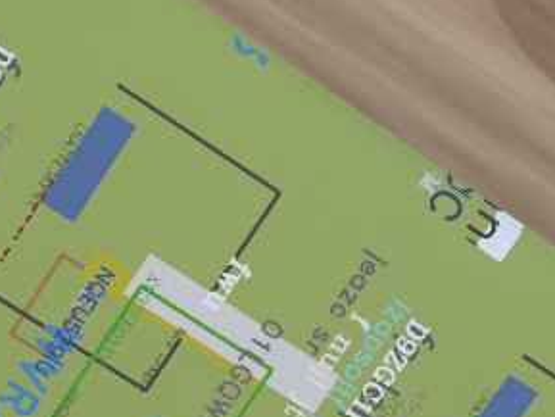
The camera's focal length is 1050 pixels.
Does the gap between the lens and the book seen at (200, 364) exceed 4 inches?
Yep.

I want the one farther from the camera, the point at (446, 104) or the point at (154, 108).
point at (446, 104)

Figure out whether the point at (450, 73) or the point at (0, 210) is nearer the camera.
point at (0, 210)

